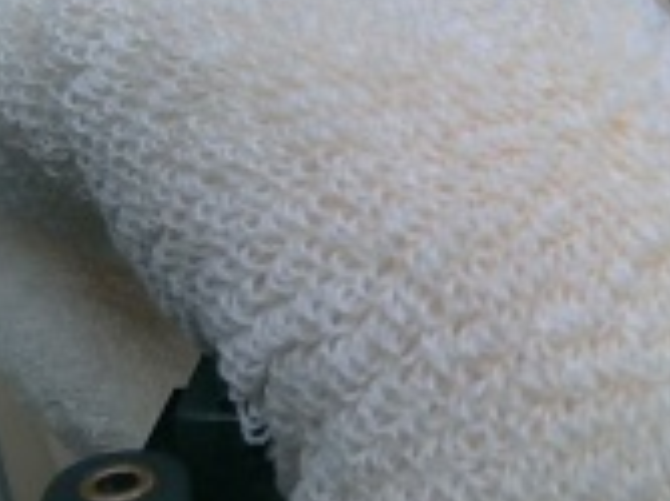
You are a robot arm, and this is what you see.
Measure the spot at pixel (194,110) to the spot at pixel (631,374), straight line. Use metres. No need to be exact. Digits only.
0.04
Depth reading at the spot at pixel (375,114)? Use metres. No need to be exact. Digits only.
0.07
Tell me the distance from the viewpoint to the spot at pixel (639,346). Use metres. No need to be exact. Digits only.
0.06
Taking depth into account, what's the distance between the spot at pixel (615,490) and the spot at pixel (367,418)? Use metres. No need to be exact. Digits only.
0.02
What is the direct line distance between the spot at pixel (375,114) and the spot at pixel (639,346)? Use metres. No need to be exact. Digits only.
0.03
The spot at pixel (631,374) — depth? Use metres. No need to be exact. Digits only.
0.06
